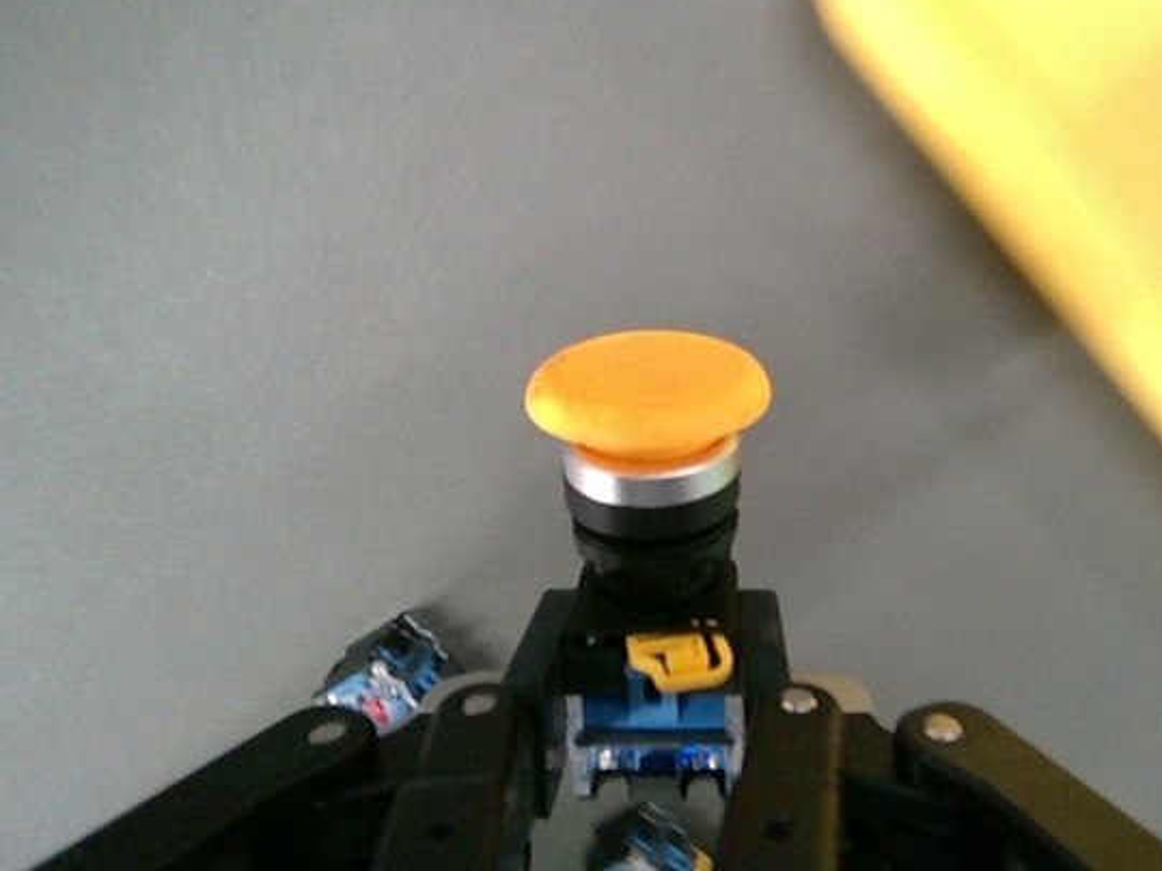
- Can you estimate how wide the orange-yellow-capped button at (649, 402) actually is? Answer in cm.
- Probably around 3.8 centimeters.
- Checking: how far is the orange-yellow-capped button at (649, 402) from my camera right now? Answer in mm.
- 127 millimeters or so.
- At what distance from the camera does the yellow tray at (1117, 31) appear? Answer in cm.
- Depth: 22.1 centimeters.
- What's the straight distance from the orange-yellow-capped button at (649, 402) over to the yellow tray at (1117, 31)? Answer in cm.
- Estimated: 17.8 centimeters.
